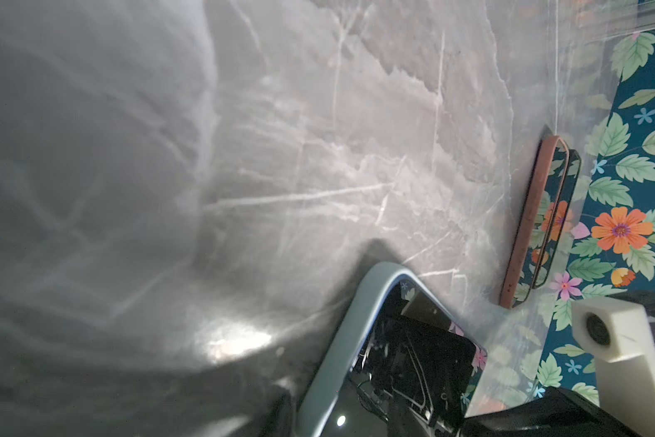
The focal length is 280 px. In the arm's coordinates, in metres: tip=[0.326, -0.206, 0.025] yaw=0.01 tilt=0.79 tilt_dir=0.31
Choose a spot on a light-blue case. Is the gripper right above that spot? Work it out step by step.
Light-blue case: at (339, 346)
Where the gripper would land: (340, 413)
Error right in the picture ≈ 0.007 m
Error up in the picture ≈ 0.018 m
Picture right, in the arm's axes = (cos(yaw), sin(yaw)) = (cos(0.01), sin(0.01)) = (1.000, 0.010)
Picture up, in the arm's axes = (-sin(yaw), cos(yaw)) = (-0.010, 1.000)
Move = error right × picture right + error up × picture up = 0.007 × (1.000, 0.010) + 0.018 × (-0.010, 1.000) = (0.007, 0.018) m
New position = tip + move = (0.326, -0.206) + (0.007, 0.018) = (0.333, -0.188) m
Distance to move = √(0.007² + 0.018²) = 0.019 m
Lined up (within 0.02 m)? 0.019 < 0.02, so yes
